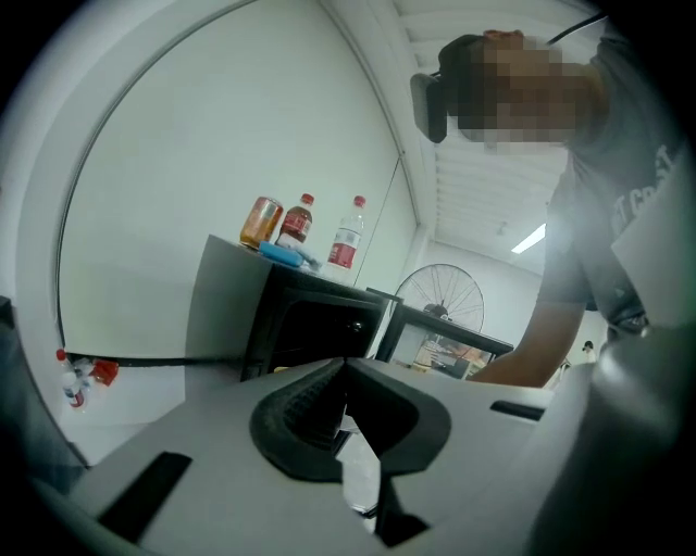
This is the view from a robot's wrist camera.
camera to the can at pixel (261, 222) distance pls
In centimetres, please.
29.9 centimetres
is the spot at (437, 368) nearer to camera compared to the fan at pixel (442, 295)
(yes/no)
Yes
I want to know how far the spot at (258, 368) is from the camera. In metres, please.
0.147 metres
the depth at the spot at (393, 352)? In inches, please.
16.2 inches
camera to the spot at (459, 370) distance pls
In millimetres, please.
370 millimetres
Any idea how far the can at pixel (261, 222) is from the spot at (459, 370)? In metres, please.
0.618 metres
